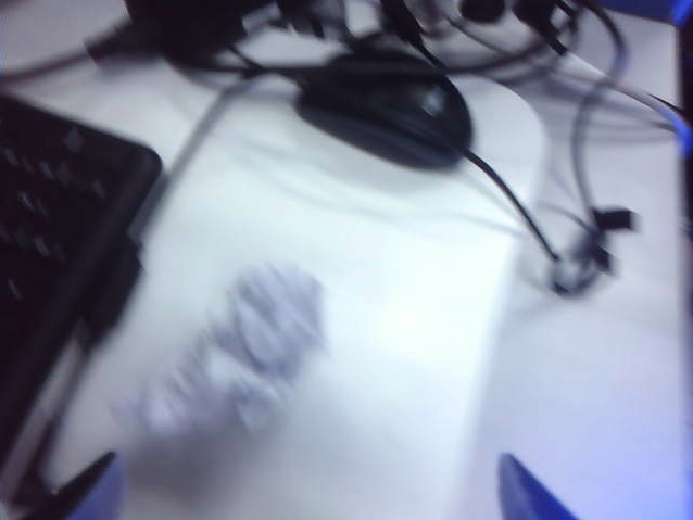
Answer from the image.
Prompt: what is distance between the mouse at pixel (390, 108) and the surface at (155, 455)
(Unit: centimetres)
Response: 20.4

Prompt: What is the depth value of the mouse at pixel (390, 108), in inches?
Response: 10.5

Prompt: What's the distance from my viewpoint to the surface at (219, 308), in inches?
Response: 9.8

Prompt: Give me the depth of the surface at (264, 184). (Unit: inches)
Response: 11.2

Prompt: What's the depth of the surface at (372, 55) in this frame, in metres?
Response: 0.295

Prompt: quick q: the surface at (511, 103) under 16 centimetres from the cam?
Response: no

